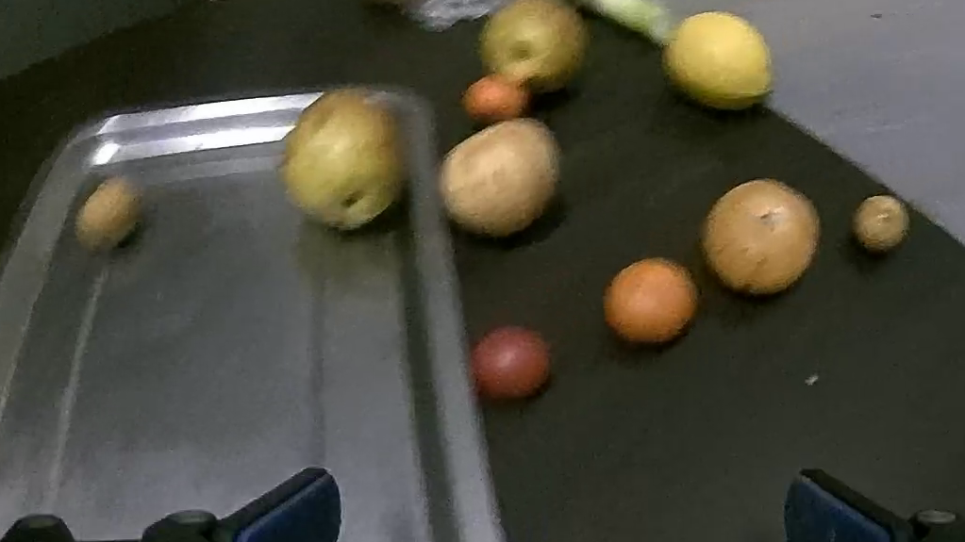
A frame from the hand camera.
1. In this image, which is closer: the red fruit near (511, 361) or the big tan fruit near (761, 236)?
red fruit
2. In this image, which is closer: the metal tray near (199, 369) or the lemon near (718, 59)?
metal tray
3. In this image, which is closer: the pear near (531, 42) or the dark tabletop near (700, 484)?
dark tabletop
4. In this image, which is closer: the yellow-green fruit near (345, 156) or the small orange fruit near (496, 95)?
yellow-green fruit
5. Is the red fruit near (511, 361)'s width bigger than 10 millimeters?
yes
